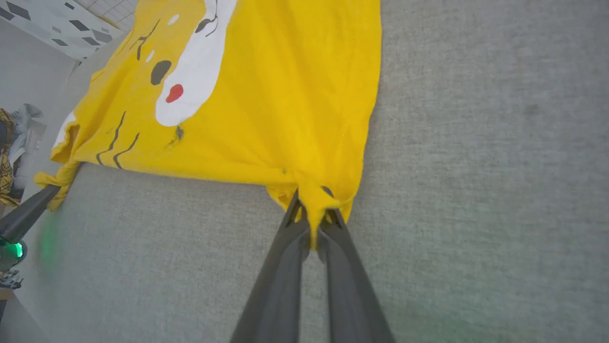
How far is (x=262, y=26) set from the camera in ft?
0.516

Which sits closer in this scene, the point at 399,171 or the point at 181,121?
the point at 399,171

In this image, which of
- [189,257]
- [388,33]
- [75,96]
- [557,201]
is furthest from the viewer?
[75,96]

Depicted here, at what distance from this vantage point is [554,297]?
0.078 meters

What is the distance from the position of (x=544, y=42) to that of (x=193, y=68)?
237 millimetres

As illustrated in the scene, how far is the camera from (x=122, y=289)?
0.625 feet

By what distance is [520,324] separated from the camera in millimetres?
81

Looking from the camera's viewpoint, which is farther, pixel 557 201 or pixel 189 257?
pixel 189 257

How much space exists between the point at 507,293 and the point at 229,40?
22.6 centimetres

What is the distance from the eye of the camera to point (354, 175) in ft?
0.361

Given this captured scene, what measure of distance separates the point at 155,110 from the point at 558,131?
27.8cm

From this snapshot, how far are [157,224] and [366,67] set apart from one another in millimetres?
190

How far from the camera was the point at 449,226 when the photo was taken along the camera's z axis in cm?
9.7

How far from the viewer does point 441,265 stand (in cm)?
9.6

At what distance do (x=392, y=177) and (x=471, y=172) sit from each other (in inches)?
1.26

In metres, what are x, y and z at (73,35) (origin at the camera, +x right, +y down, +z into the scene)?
(-1.171, -0.681, 1.115)

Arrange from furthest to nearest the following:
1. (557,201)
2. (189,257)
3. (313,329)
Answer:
(189,257), (313,329), (557,201)

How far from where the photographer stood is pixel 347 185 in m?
0.110

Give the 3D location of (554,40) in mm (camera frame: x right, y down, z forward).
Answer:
(111, -57, 97)

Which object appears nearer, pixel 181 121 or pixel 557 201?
pixel 557 201

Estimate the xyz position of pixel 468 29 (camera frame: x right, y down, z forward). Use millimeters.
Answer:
(83, -71, 116)

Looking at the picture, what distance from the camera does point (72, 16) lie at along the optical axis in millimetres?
993
